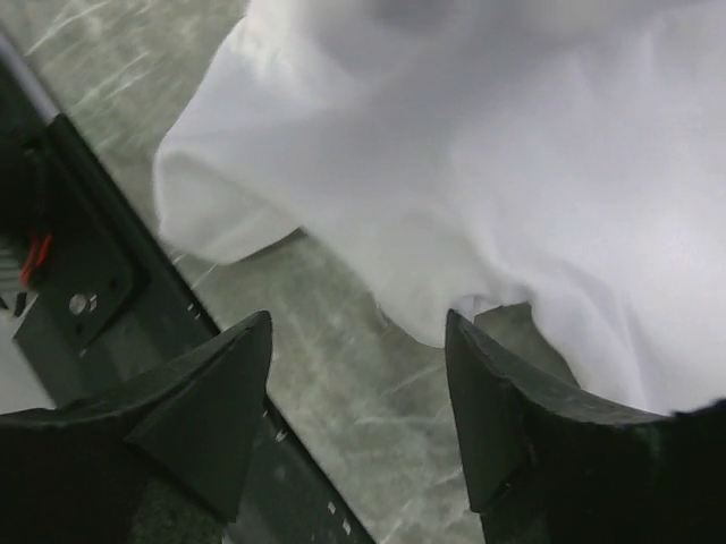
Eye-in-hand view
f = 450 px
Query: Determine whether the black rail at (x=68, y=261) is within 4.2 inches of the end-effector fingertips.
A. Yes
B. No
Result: B
